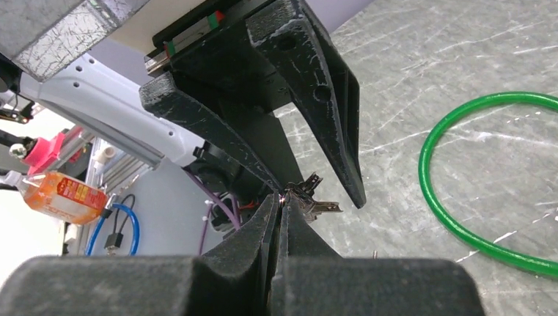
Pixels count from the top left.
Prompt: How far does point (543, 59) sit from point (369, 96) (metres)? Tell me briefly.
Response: Around 0.225 m.

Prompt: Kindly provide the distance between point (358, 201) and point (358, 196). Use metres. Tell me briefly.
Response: Estimated: 0.004 m.

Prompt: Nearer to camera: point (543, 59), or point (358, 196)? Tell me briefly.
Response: I'd say point (358, 196).

